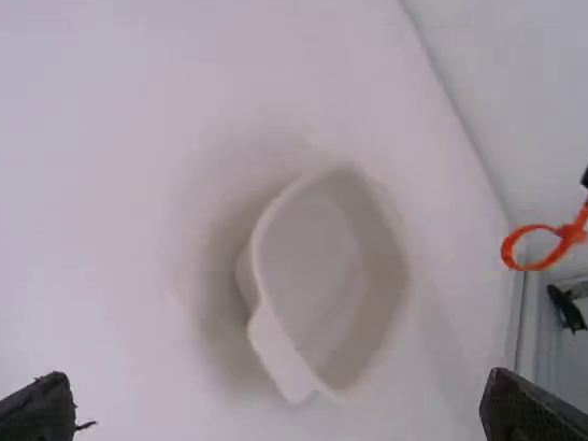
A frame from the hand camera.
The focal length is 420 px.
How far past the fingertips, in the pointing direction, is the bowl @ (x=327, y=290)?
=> Approximately 22.5 centimeters.
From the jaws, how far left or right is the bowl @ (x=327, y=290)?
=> That's 4.1 centimeters right.
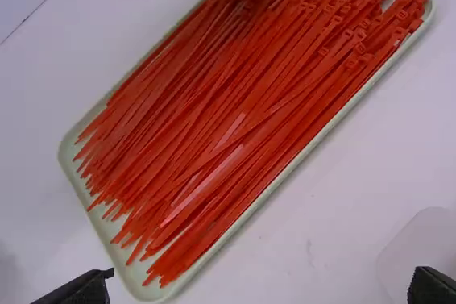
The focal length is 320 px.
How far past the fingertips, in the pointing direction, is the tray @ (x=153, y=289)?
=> Approximately 12.7 centimeters.
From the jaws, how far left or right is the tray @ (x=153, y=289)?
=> That's 9.1 centimeters left.
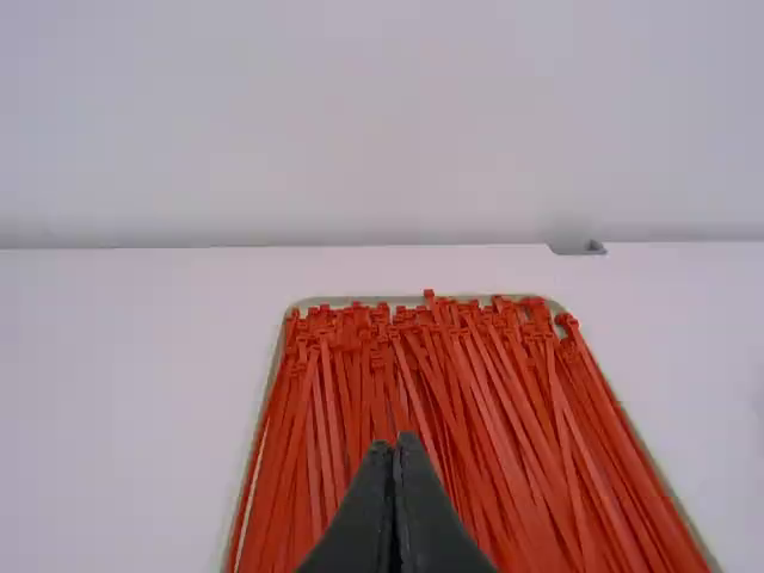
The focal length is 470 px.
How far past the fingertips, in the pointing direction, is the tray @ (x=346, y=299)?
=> Approximately 33.1 centimeters.
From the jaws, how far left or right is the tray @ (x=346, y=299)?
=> That's 4.4 centimeters left.
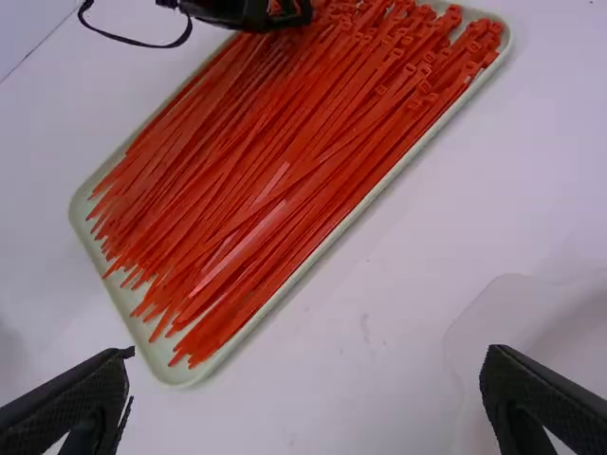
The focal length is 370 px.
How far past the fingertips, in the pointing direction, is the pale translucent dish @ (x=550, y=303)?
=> Approximately 6.8 centimeters.
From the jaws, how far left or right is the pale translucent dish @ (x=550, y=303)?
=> That's 11.2 centimeters right.
